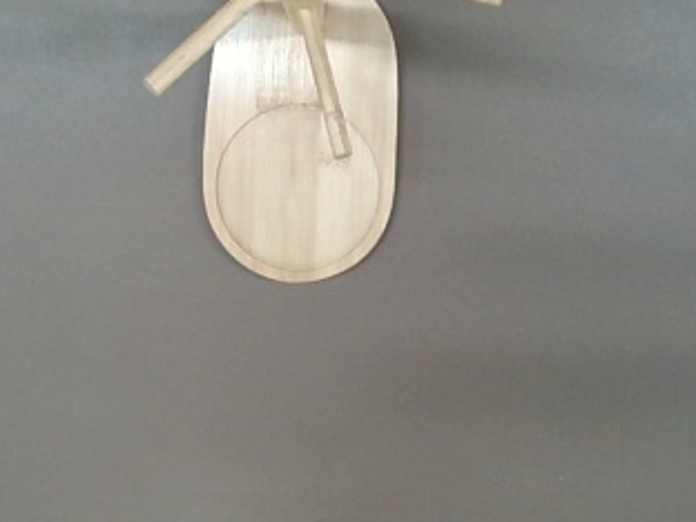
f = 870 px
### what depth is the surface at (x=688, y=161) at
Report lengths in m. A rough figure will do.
0.64m

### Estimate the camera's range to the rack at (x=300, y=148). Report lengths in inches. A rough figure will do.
24in

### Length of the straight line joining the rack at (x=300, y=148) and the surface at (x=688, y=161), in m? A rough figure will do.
0.28m

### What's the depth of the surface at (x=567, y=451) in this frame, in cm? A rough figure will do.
67cm

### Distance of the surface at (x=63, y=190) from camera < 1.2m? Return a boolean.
True

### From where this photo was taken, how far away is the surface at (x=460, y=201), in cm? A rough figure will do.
64cm

